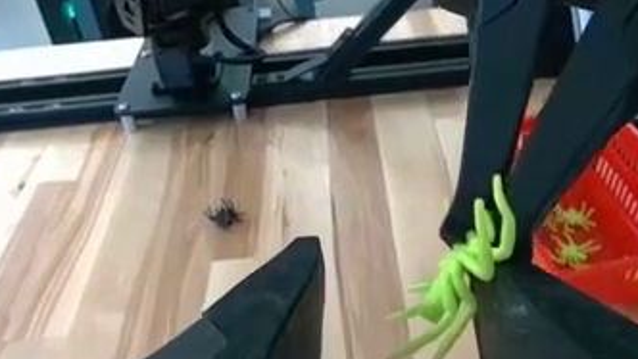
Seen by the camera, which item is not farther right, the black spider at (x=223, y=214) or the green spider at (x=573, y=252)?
the black spider
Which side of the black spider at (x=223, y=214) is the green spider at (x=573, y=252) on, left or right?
right
